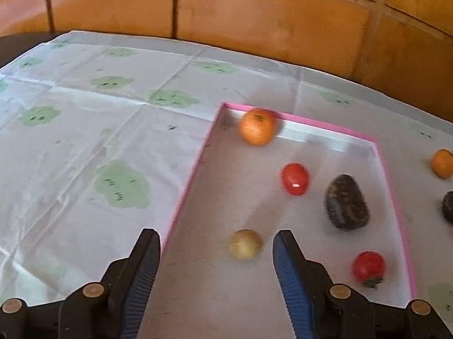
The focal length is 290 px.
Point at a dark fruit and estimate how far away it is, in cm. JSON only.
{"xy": [347, 210], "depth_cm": 21.3}
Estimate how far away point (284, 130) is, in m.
0.316
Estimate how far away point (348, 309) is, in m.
0.066
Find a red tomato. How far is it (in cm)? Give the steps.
Pixel: (295, 179)
Edges: (294, 163), (294, 195)
Size in pixels = 195 - 163 = 32 px
Actual size: about 2.9 cm
Distance = focal length * actual size / size in pixels = 290 * 2.9 / 32 = 26.3 cm
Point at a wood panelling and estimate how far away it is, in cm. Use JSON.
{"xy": [108, 2], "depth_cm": 53.8}
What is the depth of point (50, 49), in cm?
50.2
